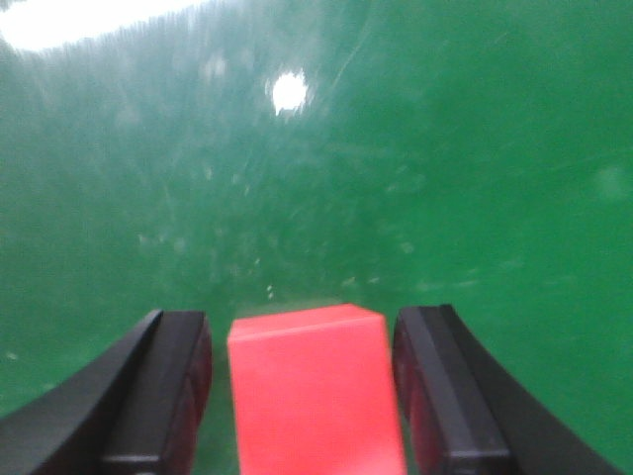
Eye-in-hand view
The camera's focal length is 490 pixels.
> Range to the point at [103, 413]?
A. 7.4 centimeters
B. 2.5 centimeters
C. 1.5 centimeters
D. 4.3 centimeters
A. 7.4 centimeters
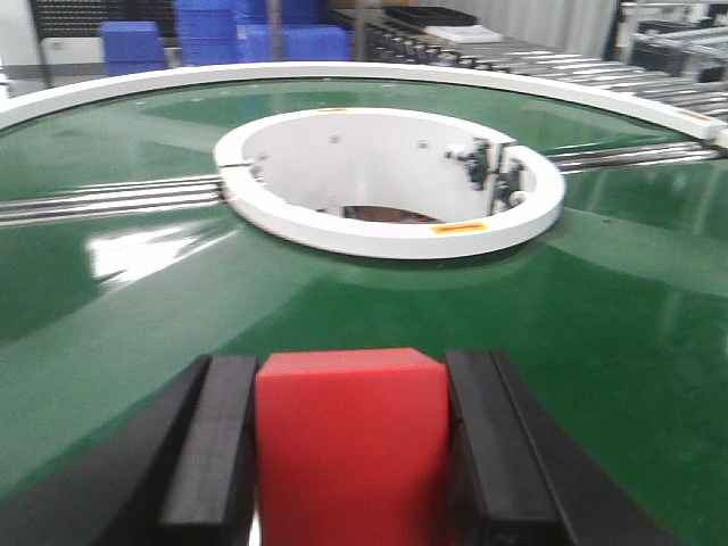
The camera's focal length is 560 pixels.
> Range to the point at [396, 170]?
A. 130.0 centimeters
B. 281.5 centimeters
A. 130.0 centimeters
